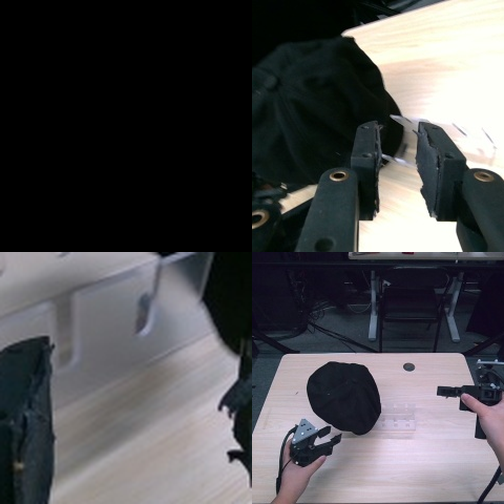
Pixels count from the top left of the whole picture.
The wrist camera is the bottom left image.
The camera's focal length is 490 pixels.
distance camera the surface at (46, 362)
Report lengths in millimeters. around 102mm
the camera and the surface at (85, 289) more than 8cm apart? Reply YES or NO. YES
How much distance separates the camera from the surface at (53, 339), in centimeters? around 18.2cm
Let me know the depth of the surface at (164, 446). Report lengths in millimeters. around 221mm
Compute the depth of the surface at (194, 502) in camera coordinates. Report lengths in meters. around 0.206m
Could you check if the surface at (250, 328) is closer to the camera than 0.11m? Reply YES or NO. NO
